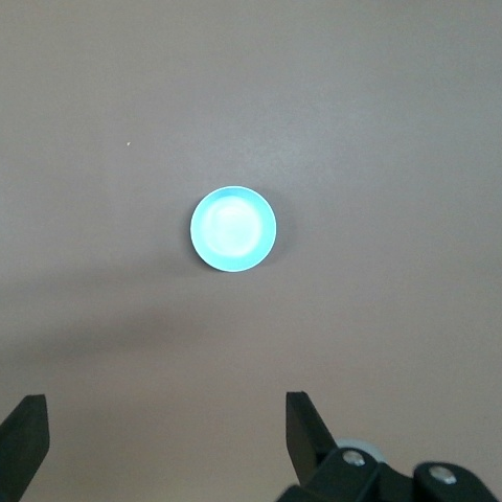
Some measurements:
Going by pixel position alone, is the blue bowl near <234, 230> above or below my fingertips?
Above
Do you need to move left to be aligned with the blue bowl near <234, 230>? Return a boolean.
False
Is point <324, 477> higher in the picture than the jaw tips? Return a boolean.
False
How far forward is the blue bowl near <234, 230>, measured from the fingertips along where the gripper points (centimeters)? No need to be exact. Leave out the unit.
44
